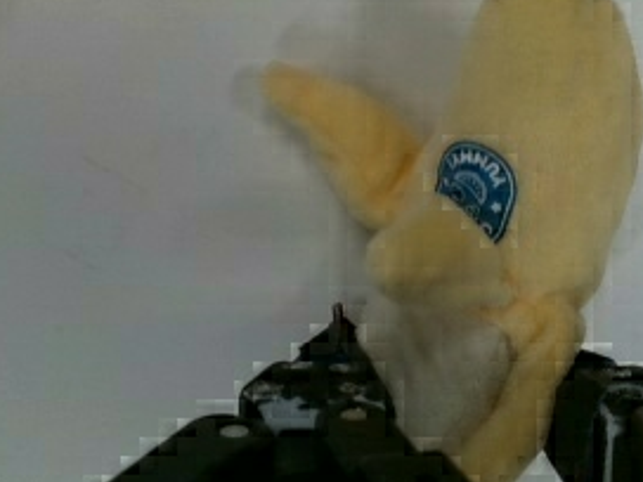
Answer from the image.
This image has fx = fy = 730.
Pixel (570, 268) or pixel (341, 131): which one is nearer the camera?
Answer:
pixel (570, 268)
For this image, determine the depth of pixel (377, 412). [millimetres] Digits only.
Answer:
118
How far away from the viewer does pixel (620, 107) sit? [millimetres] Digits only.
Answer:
154
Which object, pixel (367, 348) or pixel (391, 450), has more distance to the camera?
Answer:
pixel (367, 348)
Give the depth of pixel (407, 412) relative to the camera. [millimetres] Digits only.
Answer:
150
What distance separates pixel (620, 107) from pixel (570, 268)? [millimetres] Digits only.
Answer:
35
